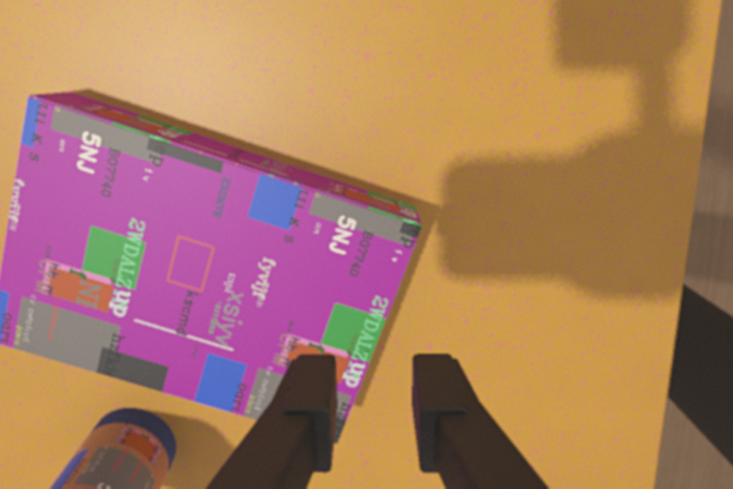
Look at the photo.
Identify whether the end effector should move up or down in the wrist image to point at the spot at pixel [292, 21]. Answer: Up.
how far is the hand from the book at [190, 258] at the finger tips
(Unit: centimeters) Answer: 14.1 centimetres.
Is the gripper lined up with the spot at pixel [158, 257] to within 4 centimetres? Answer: No.
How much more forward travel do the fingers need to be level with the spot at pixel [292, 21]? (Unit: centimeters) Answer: 15.1 centimetres.
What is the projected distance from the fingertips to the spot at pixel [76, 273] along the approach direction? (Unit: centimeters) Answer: 11.4 centimetres.
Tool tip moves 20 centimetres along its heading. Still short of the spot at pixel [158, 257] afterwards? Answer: No.
